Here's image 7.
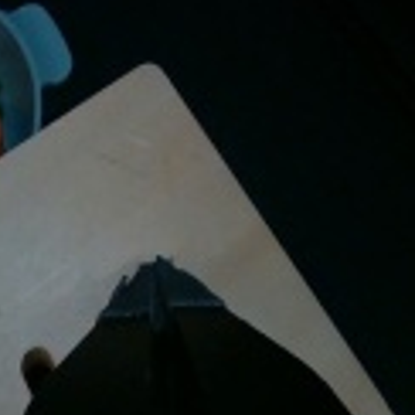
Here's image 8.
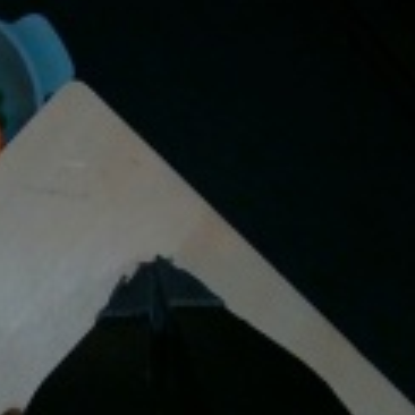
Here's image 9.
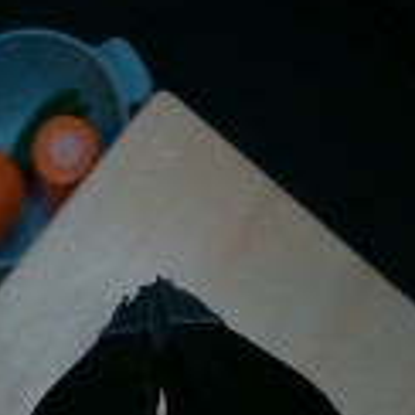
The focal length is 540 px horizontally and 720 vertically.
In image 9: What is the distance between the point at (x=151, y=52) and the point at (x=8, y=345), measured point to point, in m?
Somewhere around 0.278m.

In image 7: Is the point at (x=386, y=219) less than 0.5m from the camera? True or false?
True.

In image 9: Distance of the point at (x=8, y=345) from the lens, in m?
It's about 0.176m away.

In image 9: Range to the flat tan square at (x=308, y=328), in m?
I'd estimate 0.185m.

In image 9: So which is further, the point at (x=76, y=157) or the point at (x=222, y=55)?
Farther: the point at (x=222, y=55)

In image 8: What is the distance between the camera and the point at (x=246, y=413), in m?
That's 0.084m.

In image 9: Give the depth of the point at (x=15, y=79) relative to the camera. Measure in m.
Roughly 0.338m.

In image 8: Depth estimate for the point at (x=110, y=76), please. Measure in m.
Roughly 0.357m.

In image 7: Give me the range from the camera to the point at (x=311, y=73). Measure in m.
It's about 0.403m away.

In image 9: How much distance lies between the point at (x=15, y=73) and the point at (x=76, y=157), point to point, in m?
Roughly 0.074m.

